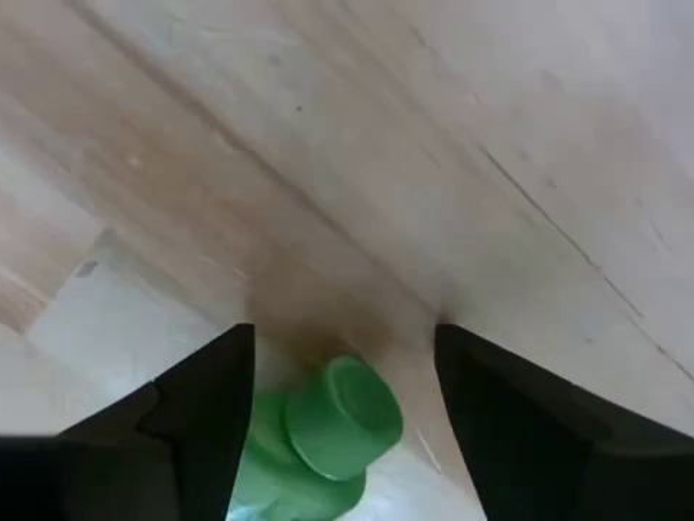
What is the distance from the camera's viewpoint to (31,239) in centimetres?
9.7

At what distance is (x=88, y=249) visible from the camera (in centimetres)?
9.8

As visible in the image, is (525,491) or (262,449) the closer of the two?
(525,491)

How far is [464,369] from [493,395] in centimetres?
1.1

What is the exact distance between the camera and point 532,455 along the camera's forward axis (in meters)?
0.071

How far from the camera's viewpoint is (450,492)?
0.449 ft

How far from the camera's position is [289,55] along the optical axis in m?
0.079

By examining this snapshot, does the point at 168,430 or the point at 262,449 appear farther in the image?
the point at 262,449

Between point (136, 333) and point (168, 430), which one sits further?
point (136, 333)

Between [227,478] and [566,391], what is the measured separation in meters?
0.058

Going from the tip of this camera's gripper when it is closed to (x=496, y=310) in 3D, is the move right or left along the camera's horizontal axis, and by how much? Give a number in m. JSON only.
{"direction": "right", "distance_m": 0.032}

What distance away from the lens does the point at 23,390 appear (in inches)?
4.72

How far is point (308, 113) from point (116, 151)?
3.8 cm

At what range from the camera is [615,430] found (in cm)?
6.3

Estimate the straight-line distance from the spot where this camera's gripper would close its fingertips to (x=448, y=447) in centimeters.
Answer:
4.4

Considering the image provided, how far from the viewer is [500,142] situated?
3.41 inches

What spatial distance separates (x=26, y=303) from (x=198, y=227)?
0.050 m

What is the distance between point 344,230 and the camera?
0.313 ft

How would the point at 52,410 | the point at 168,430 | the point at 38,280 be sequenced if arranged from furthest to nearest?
1. the point at 52,410
2. the point at 38,280
3. the point at 168,430

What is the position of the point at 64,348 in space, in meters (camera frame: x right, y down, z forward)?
(-0.072, 0.022, 0.112)

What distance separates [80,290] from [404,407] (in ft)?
0.274

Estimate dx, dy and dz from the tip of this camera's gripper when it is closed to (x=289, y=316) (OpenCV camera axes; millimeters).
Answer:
(-13, -6, -3)

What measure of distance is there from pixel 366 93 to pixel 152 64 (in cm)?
3.8

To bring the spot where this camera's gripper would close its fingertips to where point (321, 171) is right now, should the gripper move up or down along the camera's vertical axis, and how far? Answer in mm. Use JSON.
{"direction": "up", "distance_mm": 36}

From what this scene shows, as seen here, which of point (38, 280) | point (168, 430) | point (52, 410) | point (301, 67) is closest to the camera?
point (168, 430)

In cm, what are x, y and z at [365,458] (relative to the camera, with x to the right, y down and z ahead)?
(0.4, 4.2, 10.1)

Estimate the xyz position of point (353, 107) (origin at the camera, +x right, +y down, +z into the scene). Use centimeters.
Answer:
(0.1, -2.7, 8.4)
